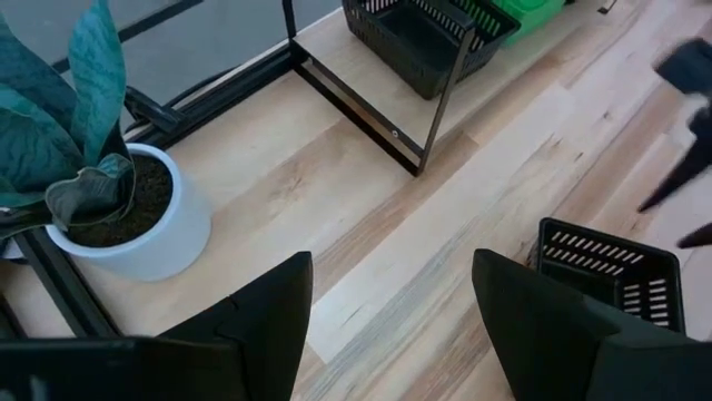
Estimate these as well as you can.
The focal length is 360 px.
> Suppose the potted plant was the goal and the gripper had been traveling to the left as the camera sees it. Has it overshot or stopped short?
stopped short
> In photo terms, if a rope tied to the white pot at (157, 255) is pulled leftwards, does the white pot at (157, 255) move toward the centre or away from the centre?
away from the centre
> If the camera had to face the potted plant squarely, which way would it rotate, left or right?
left
